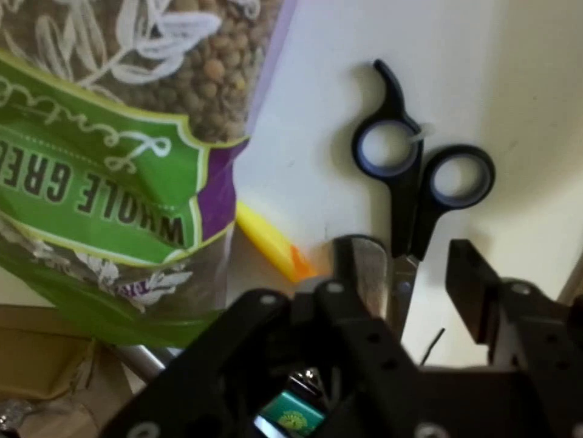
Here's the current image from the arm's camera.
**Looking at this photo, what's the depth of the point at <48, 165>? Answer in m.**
Roughly 0.16 m.

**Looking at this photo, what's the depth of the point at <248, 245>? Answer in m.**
Roughly 0.22 m.

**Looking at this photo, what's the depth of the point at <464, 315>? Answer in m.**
Roughly 0.15 m.

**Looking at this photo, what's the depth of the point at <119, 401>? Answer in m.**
Roughly 0.29 m.

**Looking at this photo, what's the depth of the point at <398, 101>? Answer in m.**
Roughly 0.17 m.

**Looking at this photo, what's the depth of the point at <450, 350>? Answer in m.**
Roughly 0.23 m.

